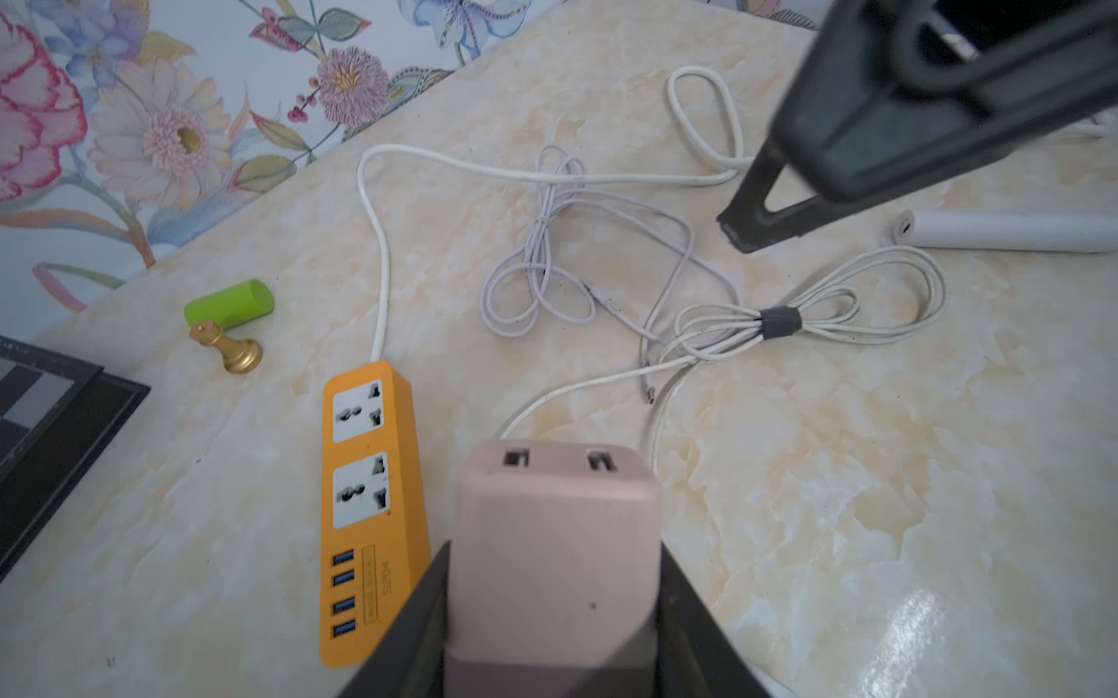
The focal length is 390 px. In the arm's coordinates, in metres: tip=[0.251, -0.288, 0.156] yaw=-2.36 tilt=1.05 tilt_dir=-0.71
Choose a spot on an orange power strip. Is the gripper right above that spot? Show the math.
Orange power strip: pixel (370, 483)
Where the gripper would land: (554, 561)
Offset right in the image ≈ -0.124 m
Offset up in the image ≈ 0.050 m
Image right, in the arm's axes = (cos(yaw), sin(yaw)) = (cos(-2.36), sin(-2.36)) = (-0.710, -0.704)
Image up, in the arm's axes = (-sin(yaw), cos(yaw)) = (0.704, -0.710)
Move = offset right × image right + offset up × image up = -0.124 × (-0.710, -0.704) + 0.050 × (0.704, -0.710) = (0.123, 0.052) m
Target = tip + move = (0.251, -0.288) + (0.123, 0.052) = (0.374, -0.236) m
Distance to move = √(0.123² + 0.052²) = 0.134 m
Lined up (within 0.02 m)? 0.134 ≥ 0.02, so no
